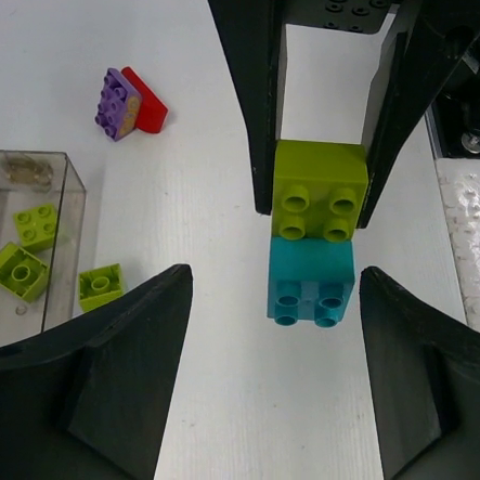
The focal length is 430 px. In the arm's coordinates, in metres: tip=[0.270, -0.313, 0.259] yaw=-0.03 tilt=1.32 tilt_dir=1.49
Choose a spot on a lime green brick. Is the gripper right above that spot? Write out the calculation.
Lime green brick: pixel (320, 177)
Going straight down, the gripper lands at: (272, 275)
Error right in the picture ≈ 0.012 m
Error up in the picture ≈ 0.025 m
Picture right, in the arm's axes = (cos(yaw), sin(yaw)) = (cos(-0.03), sin(-0.03)) = (1.000, -0.030)
Picture up, in the arm's axes = (-sin(yaw), cos(yaw)) = (0.030, 1.000)
Move = error right · picture right + error up · picture up = 0.012 · (1.000, -0.030) + 0.025 · (0.030, 1.000) = (0.013, 0.025) m
New position = tip + move = (0.270, -0.313) + (0.013, 0.025) = (0.283, -0.288) m
Length of the move = √(0.013² + 0.025²) = 0.028 m
Lined up (within 0.02 m)? 0.028 ≥ 0.02, so no
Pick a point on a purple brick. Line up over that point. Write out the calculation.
Purple brick: pixel (120, 100)
Going straight down, the gripper lands at: (272, 275)
Error right in the picture ≈ -0.116 m
Error up in the picture ≈ 0.213 m
Picture right, in the arm's axes = (cos(yaw), sin(yaw)) = (cos(-0.03), sin(-0.03)) = (1.000, -0.030)
Picture up, in the arm's axes = (-sin(yaw), cos(yaw)) = (0.030, 1.000)
Move = error right · picture right + error up · picture up = -0.116 · (1.000, -0.030) + 0.213 · (0.030, 1.000) = (-0.110, 0.216) m
New position = tip + move = (0.270, -0.313) + (-0.110, 0.216) = (0.160, -0.097) m
Length of the move = √((-0.110)² + 0.216²) = 0.242 m
Already lined up (within 0.02 m)? 0.242 ≥ 0.02, so no
